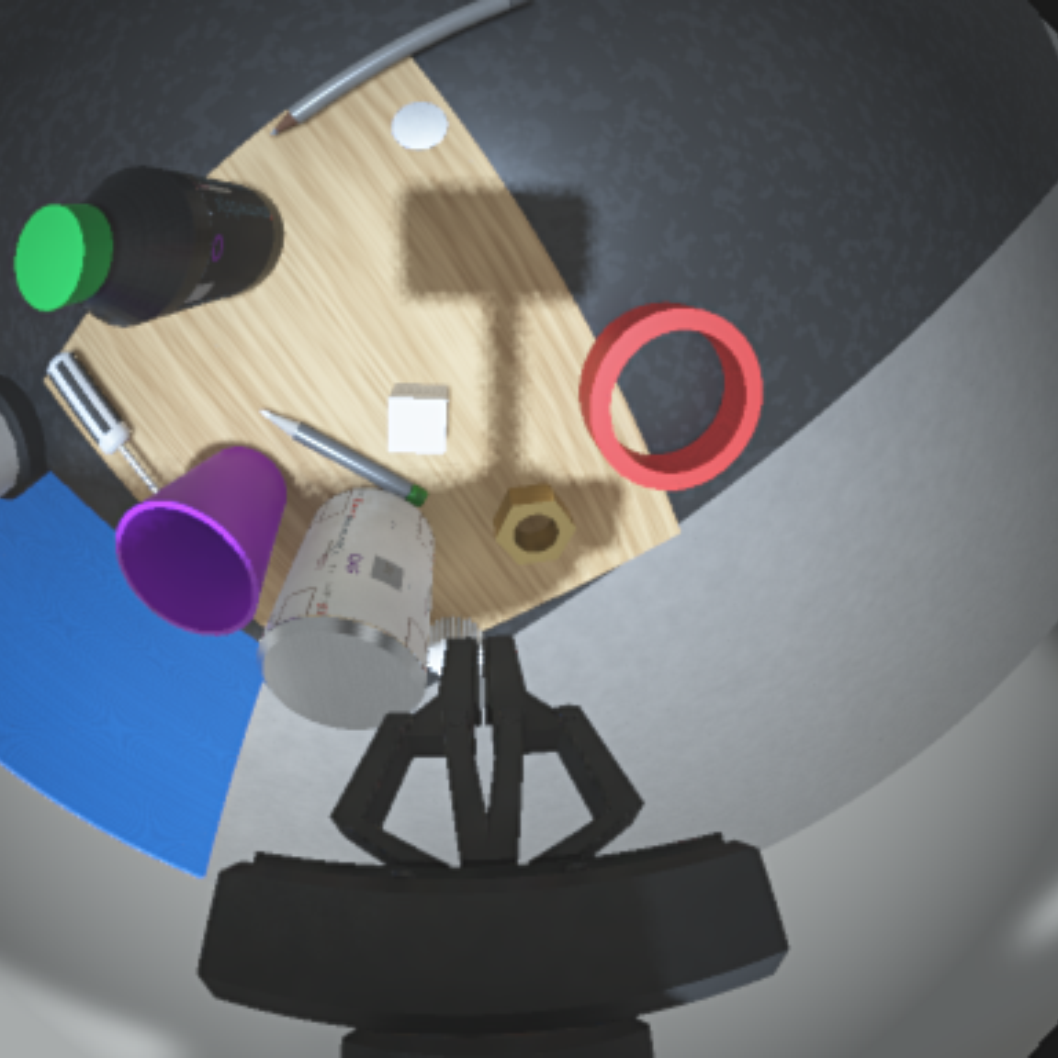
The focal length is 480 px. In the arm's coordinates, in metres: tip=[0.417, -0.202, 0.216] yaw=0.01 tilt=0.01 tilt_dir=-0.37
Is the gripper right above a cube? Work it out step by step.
Cube: at (417, 417)
Where the gripper would land: (469, 472)
Offset right in the picture ≈ -0.023 m
Offset up in the picture ≈ 0.042 m
Picture right, in the arm's axes = (cos(yaw), sin(yaw)) = (cos(0.01), sin(0.01)) = (1.000, 0.010)
Picture up, in the arm's axes = (-sin(yaw), cos(yaw)) = (-0.010, 1.000)
Move = offset right × picture right + offset up × picture up = -0.023 × (1.000, 0.010) + 0.042 × (-0.010, 1.000) = (-0.023, 0.042) m
New position = tip + move = (0.417, -0.202) + (-0.023, 0.042) = (0.394, -0.160) m
Distance to move = √((-0.023)² + 0.042²) = 0.048 m
Lined up (within 0.02 m)? 0.048 ≥ 0.02, so no
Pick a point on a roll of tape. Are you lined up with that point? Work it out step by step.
Roll of tape: at (725, 422)
Where the gripper would land: (469, 472)
Offset right in the picture ≈ 0.140 m
Offset up in the picture ≈ 0.032 m
Picture right, in the arm's axes = (cos(yaw), sin(yaw)) = (cos(0.01), sin(0.01)) = (1.000, 0.010)
Picture up, in the arm's axes = (-sin(yaw), cos(yaw)) = (-0.010, 1.000)
Move = offset right × picture right + offset up × picture up = 0.140 × (1.000, 0.010) + 0.032 × (-0.010, 1.000) = (0.140, 0.033) m
New position = tip + move = (0.417, -0.202) + (0.140, 0.033) = (0.557, -0.169) m
Distance to move = √(0.140² + 0.033²) = 0.144 m
Lined up (within 0.02 m)? 0.144 ≥ 0.02, so no
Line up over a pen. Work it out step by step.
Pen: at (351, 458)
Where the gripper would land: (469, 472)
Offset right in the picture ≈ -0.061 m
Offset up in the picture ≈ 0.017 m
Picture right, in the arm's axes = (cos(yaw), sin(yaw)) = (cos(0.01), sin(0.01)) = (1.000, 0.010)
Picture up, in the arm's axes = (-sin(yaw), cos(yaw)) = (-0.010, 1.000)
Move = offset right × picture right + offset up × picture up = -0.061 × (1.000, 0.010) + 0.017 × (-0.010, 1.000) = (-0.061, 0.016) m
New position = tip + move = (0.417, -0.202) + (-0.061, 0.016) = (0.356, -0.186) m
Distance to move = √((-0.061)² + 0.016²) = 0.063 m
Lined up before moving (within 0.02 m)? 0.063 ≥ 0.02, so no
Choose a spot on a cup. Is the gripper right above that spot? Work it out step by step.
Cup: at (196, 555)
Where the gripper would land: (469, 472)
Offset right in the picture ≈ -0.154 m
Offset up in the picture ≈ -0.019 m
Picture right, in the arm's axes = (cos(yaw), sin(yaw)) = (cos(0.01), sin(0.01)) = (1.000, 0.010)
Picture up, in the arm's axes = (-sin(yaw), cos(yaw)) = (-0.010, 1.000)
Move = offset right × picture right + offset up × picture up = -0.154 × (1.000, 0.010) + (-0.019) × (-0.010, 1.000) = (-0.154, -0.021) m
New position = tip + move = (0.417, -0.202) + (-0.154, -0.021) = (0.263, -0.223) m
Distance to move = √((-0.154)² + (-0.021)²) = 0.155 m
Lined up (within 0.02 m)? 0.155 ≥ 0.02, so no
